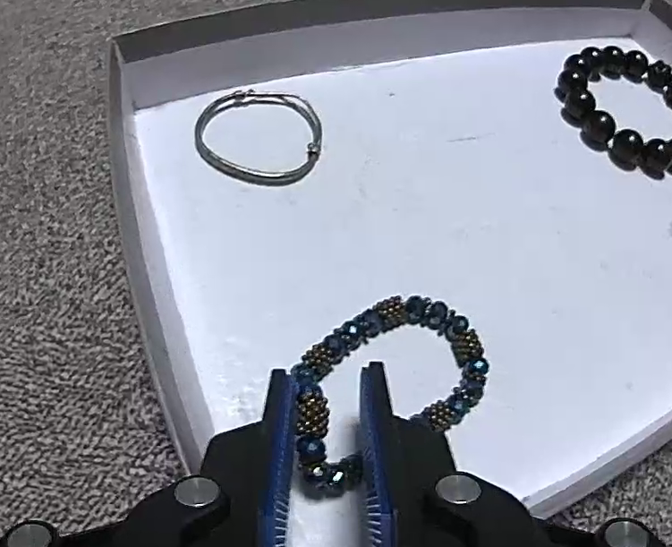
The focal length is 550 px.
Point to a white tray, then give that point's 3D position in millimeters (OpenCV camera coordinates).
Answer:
[187, 376], at (-39, 28, 141)

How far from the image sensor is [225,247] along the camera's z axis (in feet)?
0.563

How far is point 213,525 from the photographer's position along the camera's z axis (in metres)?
0.075

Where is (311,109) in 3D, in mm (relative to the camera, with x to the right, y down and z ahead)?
(-9, -63, 207)

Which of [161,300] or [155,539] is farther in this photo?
[161,300]

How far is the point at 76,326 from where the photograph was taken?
153mm

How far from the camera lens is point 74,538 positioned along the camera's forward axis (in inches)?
2.83

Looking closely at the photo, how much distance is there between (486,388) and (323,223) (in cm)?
7.4

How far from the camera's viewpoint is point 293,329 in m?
0.159

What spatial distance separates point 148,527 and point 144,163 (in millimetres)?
146

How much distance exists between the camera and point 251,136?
19.9 cm

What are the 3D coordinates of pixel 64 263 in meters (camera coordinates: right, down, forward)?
(-0.088, -0.003, 0.164)

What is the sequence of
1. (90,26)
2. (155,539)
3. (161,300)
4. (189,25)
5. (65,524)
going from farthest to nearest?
(90,26) → (189,25) → (161,300) → (65,524) → (155,539)

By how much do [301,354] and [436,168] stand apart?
0.090 metres

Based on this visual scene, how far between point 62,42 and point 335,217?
0.552ft

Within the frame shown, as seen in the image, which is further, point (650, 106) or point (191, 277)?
point (650, 106)

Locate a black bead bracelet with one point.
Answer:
(634, 120)

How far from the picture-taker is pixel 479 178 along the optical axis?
19.9 centimetres

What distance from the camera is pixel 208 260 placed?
0.553 feet
